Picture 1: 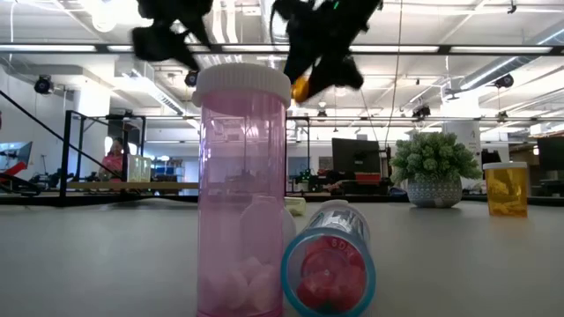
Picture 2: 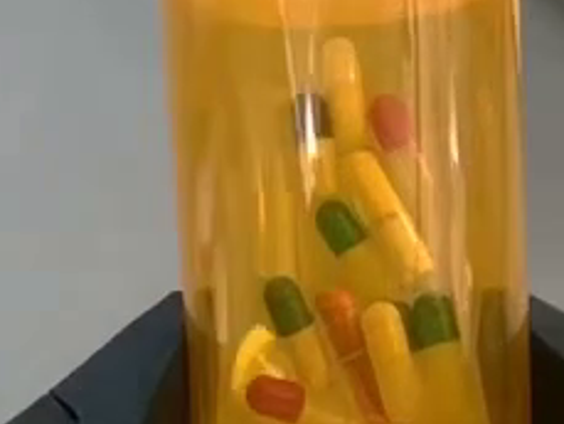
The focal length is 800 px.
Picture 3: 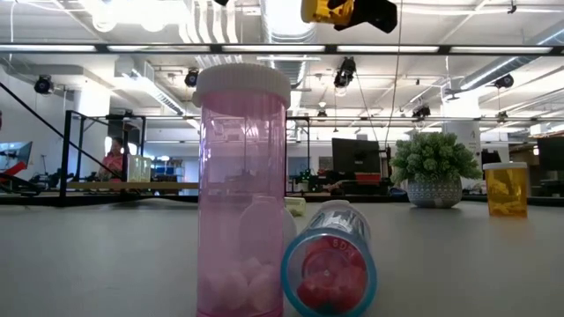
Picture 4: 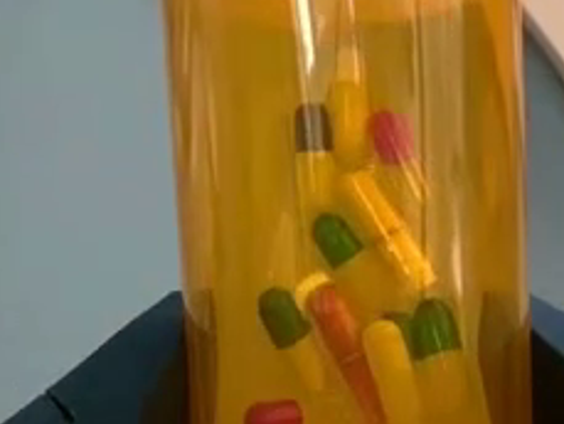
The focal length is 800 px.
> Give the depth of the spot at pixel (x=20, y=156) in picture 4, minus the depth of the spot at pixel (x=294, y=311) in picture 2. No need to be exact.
15 inches
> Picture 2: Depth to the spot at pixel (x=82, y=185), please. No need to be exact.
12 inches
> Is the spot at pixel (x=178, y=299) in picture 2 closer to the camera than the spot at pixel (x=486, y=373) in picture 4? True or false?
false
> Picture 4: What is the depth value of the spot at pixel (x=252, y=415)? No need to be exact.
3 inches
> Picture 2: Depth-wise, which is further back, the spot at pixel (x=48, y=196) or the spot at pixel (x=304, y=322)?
the spot at pixel (x=48, y=196)
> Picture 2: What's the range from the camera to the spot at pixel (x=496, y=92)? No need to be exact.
3 inches
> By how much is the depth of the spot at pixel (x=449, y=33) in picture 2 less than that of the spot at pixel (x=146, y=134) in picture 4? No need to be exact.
15 inches
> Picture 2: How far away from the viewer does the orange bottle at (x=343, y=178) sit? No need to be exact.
3 inches
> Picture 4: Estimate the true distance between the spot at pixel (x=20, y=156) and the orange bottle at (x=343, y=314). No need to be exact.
17 inches
